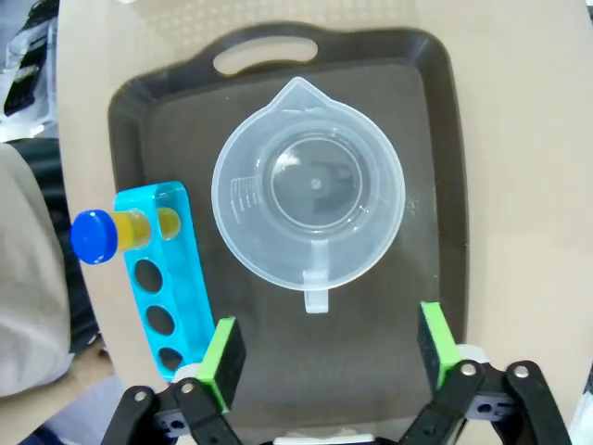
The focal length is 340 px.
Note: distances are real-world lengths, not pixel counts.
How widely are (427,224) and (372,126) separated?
0.148m

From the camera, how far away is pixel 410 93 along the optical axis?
0.252 m

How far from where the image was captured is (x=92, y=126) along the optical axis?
0.283 metres

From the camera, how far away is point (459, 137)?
231 millimetres

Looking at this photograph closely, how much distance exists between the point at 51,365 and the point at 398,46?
52.9cm

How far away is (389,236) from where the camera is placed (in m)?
0.163

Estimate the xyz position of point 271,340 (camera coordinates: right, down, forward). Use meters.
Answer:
(-0.026, 0.106, 0.305)

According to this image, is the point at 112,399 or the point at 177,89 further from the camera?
the point at 112,399

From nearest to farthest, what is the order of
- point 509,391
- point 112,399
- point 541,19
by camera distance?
1. point 509,391
2. point 541,19
3. point 112,399

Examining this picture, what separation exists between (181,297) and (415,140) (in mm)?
228

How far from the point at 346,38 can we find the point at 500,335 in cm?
31.2

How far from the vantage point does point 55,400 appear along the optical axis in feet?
1.169

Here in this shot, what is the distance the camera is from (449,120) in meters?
0.235

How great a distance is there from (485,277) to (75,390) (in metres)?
0.579

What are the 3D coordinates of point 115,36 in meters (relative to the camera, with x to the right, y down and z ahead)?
(-0.184, -0.191, 0.263)

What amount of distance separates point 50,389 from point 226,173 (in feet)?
1.499

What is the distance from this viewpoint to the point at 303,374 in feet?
1.018

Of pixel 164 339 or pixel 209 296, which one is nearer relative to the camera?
pixel 164 339

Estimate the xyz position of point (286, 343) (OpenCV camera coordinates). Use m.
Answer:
(-0.012, 0.108, 0.305)

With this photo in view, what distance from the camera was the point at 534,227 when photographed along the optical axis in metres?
0.266

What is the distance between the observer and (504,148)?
255 mm

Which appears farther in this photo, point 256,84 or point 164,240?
point 256,84

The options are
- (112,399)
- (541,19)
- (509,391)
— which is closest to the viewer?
(509,391)
